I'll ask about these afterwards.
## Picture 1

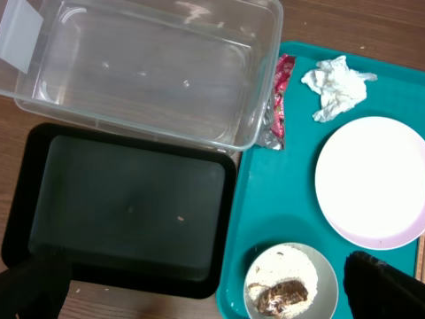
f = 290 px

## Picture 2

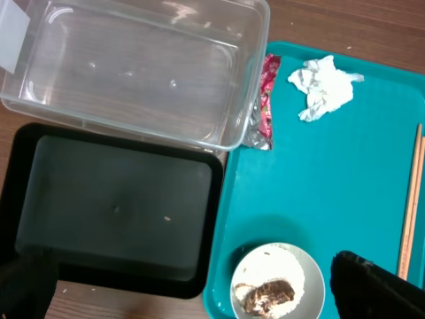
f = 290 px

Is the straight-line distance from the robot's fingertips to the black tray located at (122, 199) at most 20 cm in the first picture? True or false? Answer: false
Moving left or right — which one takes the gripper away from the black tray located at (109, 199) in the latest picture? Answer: right
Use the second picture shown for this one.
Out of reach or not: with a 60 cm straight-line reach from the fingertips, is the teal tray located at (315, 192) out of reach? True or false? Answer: false
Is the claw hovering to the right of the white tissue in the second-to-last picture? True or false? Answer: false
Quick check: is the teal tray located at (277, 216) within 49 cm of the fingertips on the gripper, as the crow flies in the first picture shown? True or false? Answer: true
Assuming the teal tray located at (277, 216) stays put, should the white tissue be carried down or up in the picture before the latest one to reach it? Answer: down
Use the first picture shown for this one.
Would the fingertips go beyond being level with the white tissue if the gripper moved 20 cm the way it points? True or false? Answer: false
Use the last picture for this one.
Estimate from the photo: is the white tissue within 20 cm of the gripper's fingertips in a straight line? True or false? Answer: false
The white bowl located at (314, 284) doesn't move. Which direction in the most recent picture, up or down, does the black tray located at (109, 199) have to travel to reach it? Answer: down
